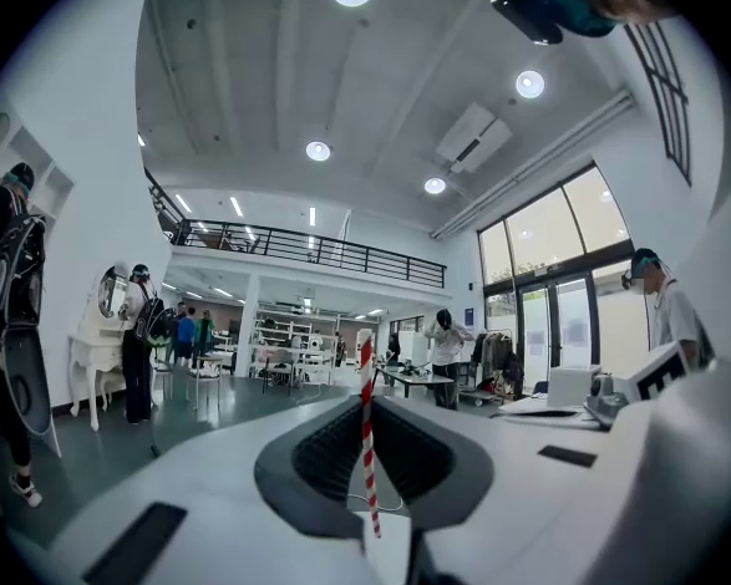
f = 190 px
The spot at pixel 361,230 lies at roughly 5.75 metres from the camera.
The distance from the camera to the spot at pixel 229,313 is 7.60 metres.
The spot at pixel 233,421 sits 1.68 metres from the camera.
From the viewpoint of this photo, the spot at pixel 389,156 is 4.58 metres away.
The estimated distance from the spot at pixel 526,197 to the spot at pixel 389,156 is 3.66 metres.
